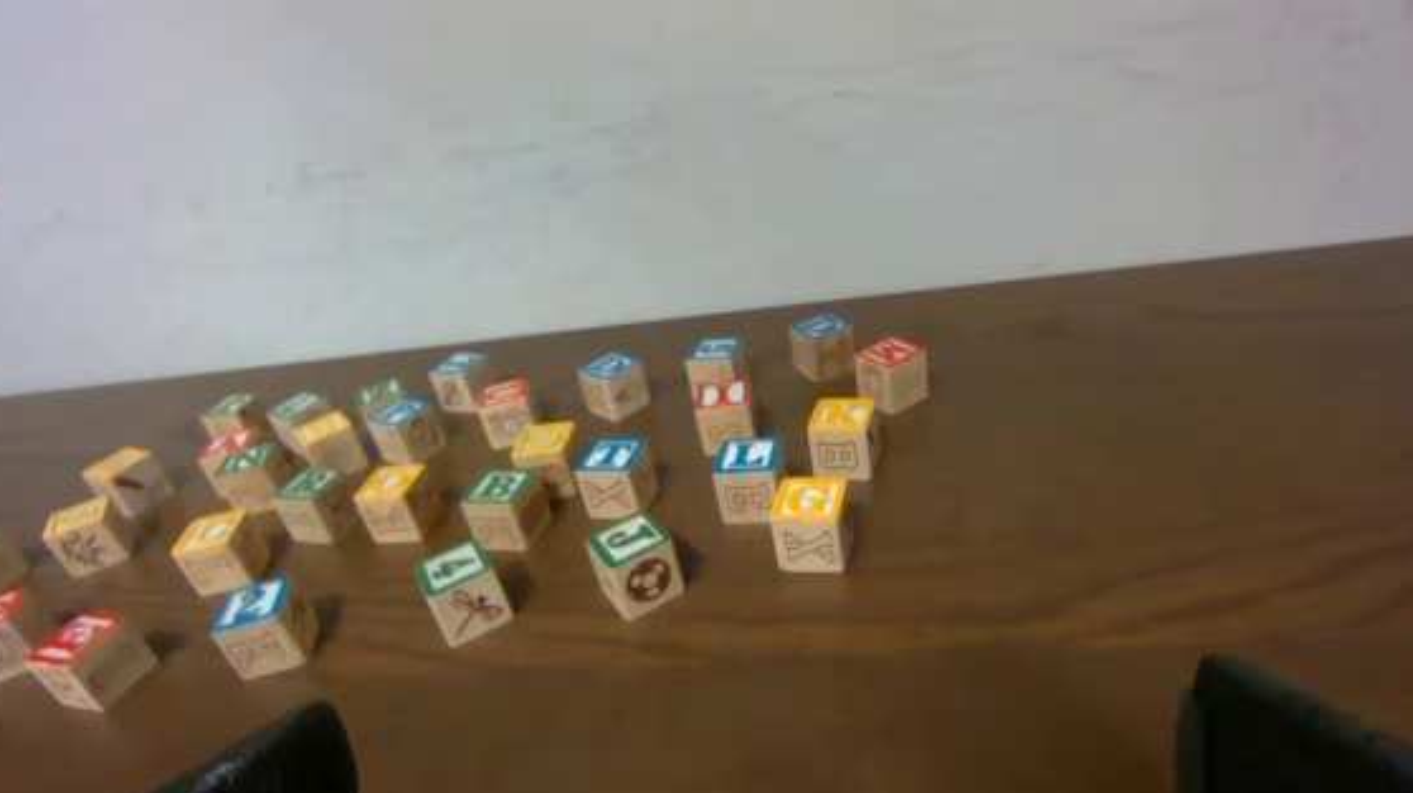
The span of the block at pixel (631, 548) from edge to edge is 0.03 m.
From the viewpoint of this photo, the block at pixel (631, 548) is 0.35 m away.
